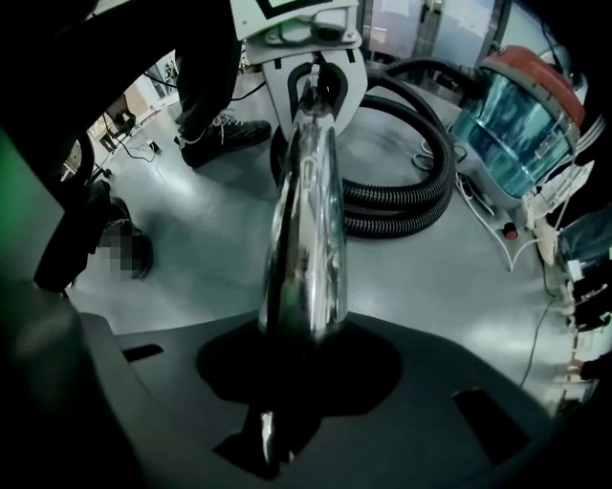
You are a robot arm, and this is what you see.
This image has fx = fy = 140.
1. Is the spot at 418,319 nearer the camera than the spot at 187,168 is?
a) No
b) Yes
b
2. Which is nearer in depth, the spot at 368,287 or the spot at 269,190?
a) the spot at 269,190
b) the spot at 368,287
b
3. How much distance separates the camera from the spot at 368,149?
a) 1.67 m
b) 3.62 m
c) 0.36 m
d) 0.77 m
c
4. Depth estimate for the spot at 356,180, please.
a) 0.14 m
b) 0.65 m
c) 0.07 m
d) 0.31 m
d
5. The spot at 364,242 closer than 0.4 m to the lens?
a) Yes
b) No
a
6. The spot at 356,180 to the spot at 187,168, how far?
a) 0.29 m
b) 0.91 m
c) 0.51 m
c
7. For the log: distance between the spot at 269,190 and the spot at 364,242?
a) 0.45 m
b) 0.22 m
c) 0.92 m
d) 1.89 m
b
